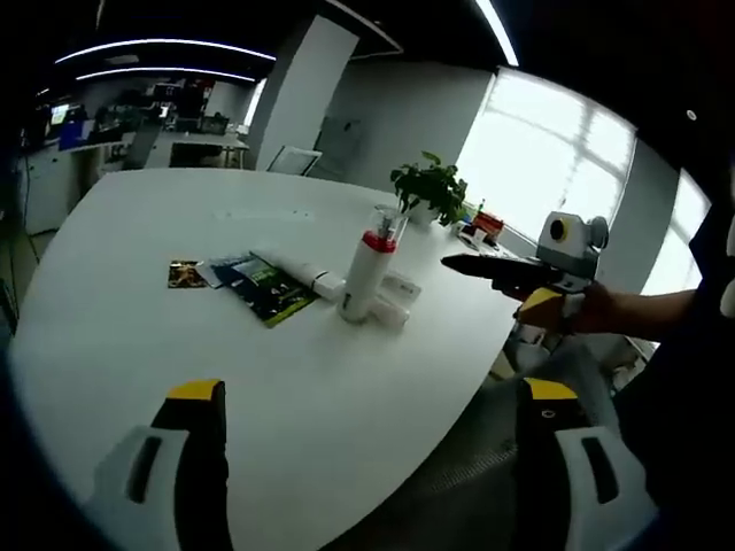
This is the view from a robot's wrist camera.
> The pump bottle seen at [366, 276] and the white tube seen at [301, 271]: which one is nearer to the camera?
pump bottle
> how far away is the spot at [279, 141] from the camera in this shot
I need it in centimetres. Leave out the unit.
241
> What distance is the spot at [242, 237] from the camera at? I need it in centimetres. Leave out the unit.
44
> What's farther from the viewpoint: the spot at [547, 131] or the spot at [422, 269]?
spot at [547, 131]
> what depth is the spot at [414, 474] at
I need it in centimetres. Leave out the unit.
18
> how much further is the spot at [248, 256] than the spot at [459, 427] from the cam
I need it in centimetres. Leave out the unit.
14
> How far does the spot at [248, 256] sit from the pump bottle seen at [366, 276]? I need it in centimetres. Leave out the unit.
23
